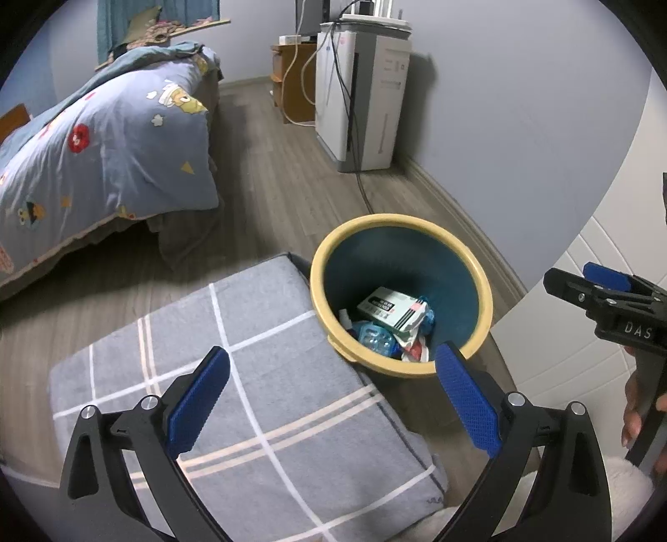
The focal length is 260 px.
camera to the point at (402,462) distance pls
21.8 cm.

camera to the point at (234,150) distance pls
107.2 cm.

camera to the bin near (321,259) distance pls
34.1 cm.

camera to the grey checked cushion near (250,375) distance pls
27.7 cm.

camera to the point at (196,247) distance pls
69.1 cm.

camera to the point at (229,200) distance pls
83.0 cm.

